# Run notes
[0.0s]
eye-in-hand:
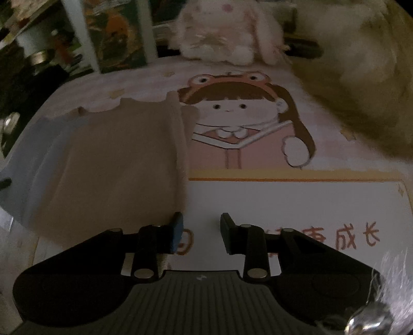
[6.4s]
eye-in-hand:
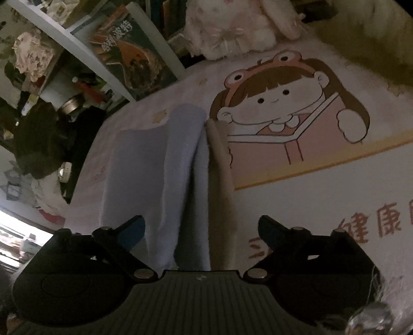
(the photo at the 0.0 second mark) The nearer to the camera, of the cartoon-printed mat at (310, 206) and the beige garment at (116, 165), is the cartoon-printed mat.
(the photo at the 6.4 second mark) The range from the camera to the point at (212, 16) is twenty-six centimetres.
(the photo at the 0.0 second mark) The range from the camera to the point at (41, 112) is forty centimetres.
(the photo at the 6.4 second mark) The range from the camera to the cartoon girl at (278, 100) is twenty-two centimetres.
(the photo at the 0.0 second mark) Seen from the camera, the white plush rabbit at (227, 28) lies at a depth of twenty-seven centimetres.
